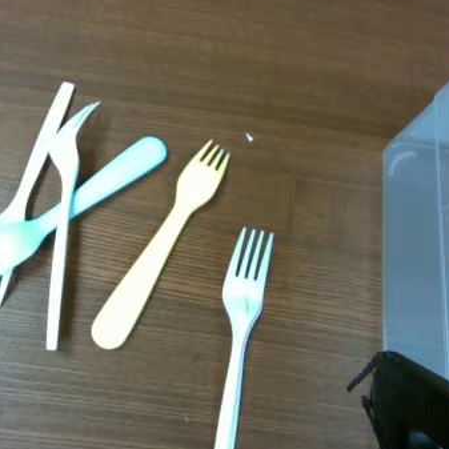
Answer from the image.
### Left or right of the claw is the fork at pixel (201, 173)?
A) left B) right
B)

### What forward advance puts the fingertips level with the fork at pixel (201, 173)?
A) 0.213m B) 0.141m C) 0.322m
A)

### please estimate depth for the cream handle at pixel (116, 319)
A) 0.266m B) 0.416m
A)

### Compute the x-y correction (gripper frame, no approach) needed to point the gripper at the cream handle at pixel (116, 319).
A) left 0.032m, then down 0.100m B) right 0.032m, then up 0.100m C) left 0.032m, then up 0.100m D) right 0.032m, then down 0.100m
A)

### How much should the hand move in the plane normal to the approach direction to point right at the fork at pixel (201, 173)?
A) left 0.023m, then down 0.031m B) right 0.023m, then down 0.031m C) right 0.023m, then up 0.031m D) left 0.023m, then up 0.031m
B)

